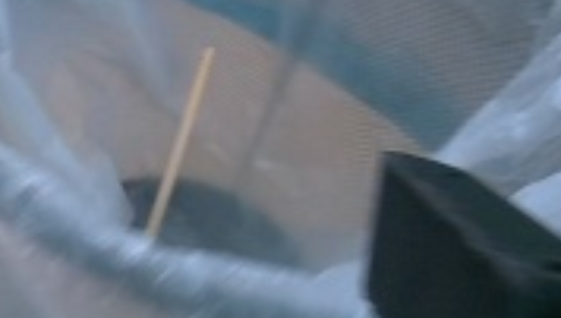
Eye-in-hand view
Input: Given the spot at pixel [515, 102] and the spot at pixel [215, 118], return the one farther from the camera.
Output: The spot at pixel [215, 118].
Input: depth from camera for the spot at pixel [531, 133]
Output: 22.6 cm.
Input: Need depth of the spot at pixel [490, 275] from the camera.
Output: 8.5 cm.
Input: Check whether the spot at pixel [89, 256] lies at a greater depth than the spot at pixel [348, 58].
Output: No.
